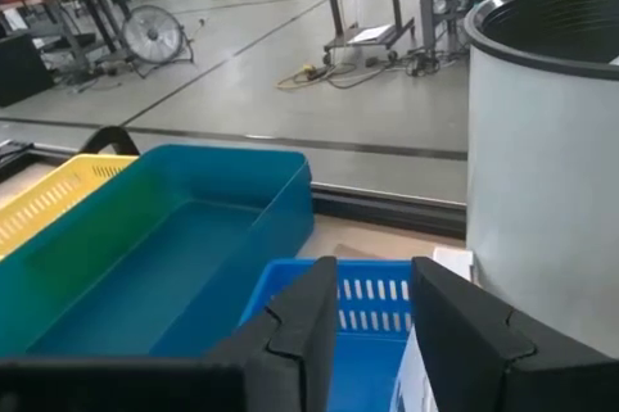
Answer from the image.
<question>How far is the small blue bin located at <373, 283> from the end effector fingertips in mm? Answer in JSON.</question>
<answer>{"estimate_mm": 141}</answer>
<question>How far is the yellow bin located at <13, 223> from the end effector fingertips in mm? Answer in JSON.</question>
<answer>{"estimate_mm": 447}</answer>
